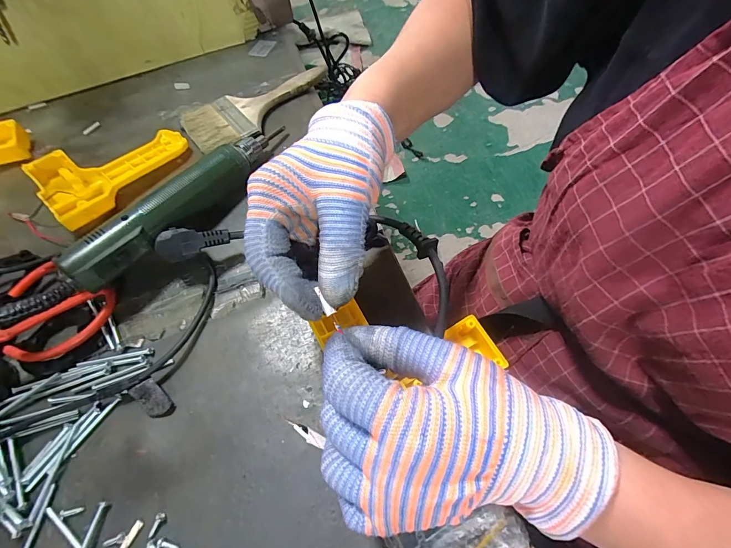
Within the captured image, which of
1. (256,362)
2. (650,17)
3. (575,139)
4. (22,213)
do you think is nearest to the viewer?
(650,17)

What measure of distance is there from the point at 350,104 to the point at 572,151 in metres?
0.14

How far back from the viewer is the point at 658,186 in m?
0.16

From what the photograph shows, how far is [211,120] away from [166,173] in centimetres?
8.2

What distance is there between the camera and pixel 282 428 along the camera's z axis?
24.5 cm

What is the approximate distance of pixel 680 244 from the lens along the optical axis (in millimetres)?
167

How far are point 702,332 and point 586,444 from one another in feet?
0.27

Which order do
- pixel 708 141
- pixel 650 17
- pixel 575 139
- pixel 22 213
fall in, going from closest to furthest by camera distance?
pixel 708 141 < pixel 650 17 < pixel 575 139 < pixel 22 213

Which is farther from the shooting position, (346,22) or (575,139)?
(346,22)

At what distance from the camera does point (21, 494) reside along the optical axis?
23.6cm

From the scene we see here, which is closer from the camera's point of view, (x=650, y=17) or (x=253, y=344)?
(x=650, y=17)

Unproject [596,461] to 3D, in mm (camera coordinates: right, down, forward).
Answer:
(100, 81, 148)

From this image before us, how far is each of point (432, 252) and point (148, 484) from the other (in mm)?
263

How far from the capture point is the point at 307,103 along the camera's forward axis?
1.419ft

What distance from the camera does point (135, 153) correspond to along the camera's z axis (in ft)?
1.28

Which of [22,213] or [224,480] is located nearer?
[224,480]

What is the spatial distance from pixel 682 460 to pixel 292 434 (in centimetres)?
27.4

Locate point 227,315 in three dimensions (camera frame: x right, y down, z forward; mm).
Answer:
(-119, 36, 295)

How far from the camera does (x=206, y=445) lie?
246 mm

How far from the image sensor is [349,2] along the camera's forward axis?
2.14 meters

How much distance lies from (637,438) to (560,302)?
11.6 centimetres

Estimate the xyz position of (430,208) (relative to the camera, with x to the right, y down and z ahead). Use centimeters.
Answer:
(24.0, -24.5, 128.0)

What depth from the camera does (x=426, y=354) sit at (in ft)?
0.55
